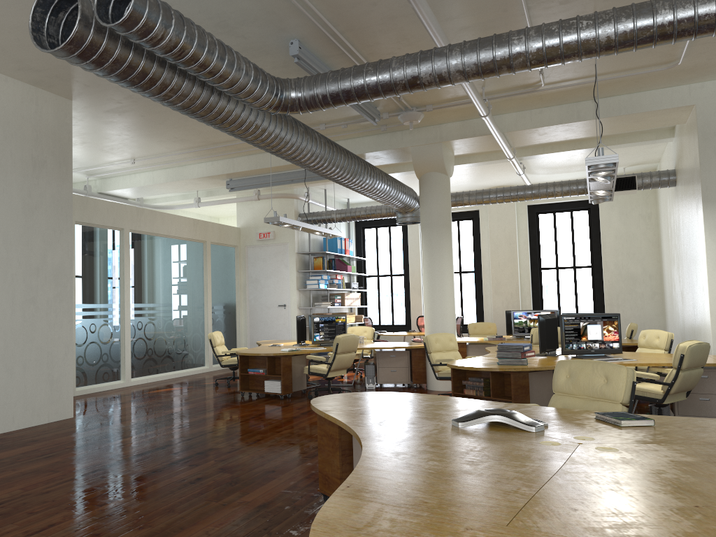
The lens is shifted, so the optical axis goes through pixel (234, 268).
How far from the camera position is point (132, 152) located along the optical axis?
11727 mm

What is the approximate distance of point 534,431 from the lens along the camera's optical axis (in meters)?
3.42

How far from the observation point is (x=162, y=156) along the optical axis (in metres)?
11.9

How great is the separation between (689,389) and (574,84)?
13.7ft

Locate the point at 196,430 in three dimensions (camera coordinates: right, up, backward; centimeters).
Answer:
(-45, -194, -744)

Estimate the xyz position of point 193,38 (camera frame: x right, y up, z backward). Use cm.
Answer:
(-31, 174, -471)

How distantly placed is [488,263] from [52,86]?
40.6ft

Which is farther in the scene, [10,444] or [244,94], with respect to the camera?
[10,444]

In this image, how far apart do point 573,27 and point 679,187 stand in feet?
25.2

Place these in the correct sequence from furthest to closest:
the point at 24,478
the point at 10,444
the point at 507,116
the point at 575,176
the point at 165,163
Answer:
1. the point at 575,176
2. the point at 165,163
3. the point at 507,116
4. the point at 10,444
5. the point at 24,478

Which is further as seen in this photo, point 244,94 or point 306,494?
point 244,94

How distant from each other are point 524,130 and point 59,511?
28.6 feet

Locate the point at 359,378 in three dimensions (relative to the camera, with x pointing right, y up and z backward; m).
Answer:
(2.49, -2.20, -12.37)

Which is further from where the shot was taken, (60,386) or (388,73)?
(60,386)

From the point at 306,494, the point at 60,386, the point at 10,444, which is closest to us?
the point at 306,494

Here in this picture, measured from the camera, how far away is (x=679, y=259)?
11.1 meters

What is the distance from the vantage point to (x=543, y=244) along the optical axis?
2235cm

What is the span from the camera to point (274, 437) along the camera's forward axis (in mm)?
6959

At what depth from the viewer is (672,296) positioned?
12.4 m

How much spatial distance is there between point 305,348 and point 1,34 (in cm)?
654

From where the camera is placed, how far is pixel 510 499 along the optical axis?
2.27m

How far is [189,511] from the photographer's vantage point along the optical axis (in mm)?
4474

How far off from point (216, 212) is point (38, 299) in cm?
1157
